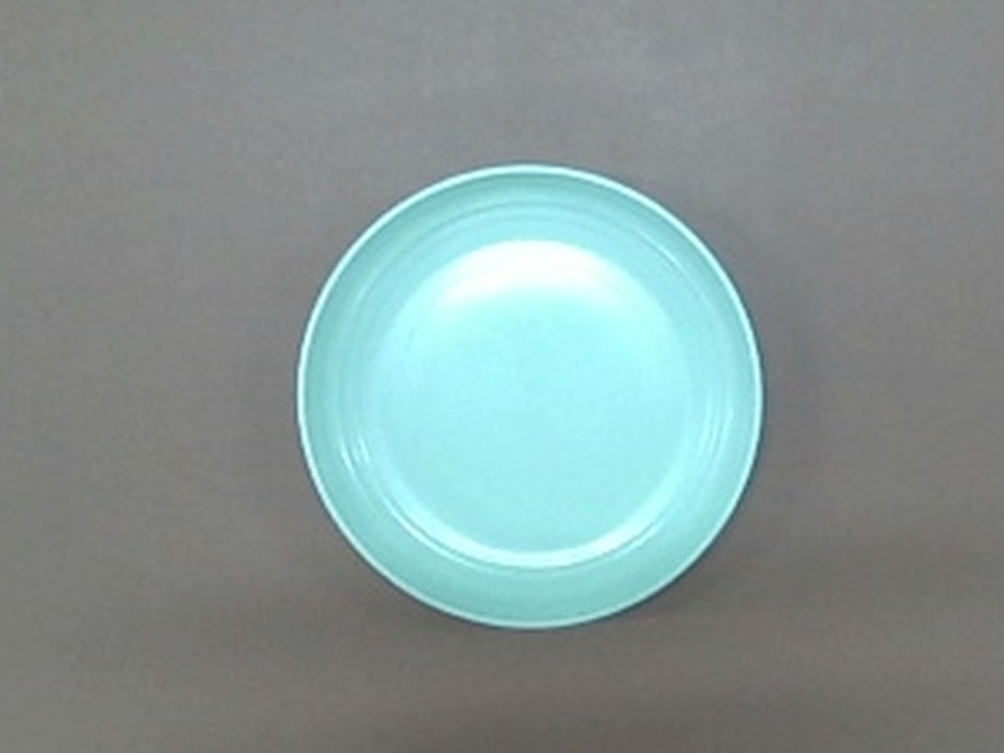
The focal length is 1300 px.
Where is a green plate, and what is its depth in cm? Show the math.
Position in the image: (530, 399)
Edges: (365, 233), (694, 562)
Apparent span = √((694 - 365)² + (562 - 233)²) = 465 px
Physical span ≈ 19.9 cm
Depth = focal length · physical span / apparent span = 1300 · 19.9 / 465 = 55.6 cm
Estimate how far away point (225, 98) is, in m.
0.567
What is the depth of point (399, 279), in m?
0.566
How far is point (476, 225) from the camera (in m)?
0.561
